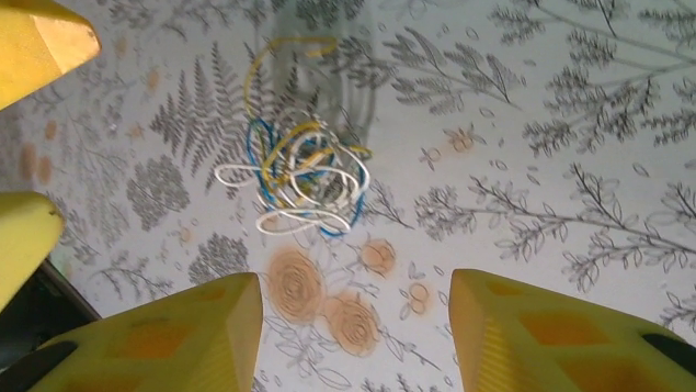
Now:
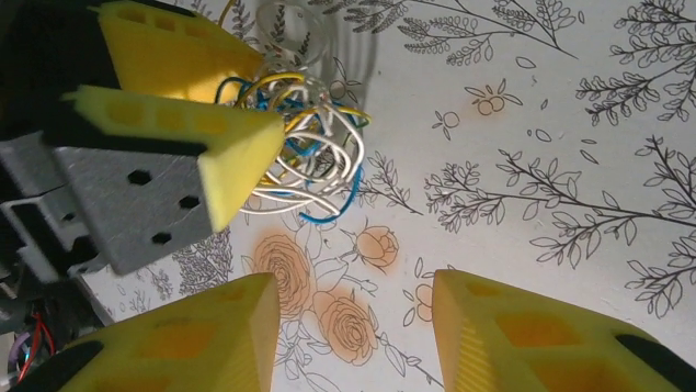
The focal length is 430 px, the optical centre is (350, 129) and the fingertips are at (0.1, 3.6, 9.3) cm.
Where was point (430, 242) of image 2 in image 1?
[420, 249]
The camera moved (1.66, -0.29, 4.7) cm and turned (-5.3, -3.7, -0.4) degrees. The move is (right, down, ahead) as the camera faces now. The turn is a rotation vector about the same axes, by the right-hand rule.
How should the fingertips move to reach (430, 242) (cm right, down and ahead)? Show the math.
In image 1: (420, 249)
Lens distortion: small
With the camera's turn undone = (420, 249) rotated by (5.3, 3.7, 0.4) degrees = (446, 209)
Parallax in y = 209 - 242 = -33 px
Pixels from centre = 209 - 129 = 80 px
Depth = (focal length * move down - pixels from centre * move ahead) / parallax = (430 * (-0.29) - 80 * 4.7) / (-33) = (-124.7 - 376) / (-33) = -500.7 / (-33) = 15.2 cm
Right of the camera = (x - centre x) * depth / focal length = (430 - 350) * 15.2 / 430 = 2.8 cm
Down from the camera = (y - centre y) * depth / focal length = (242 - 129) * 15.2 / 430 = 4.0 cm
Offset = (right, down, depth) - fingertips = (2.8, 4.0, 15.2) - (0.1, 3.6, 9.3) = (2.7, 0.4, 5.9) cm
Between the fingers? no
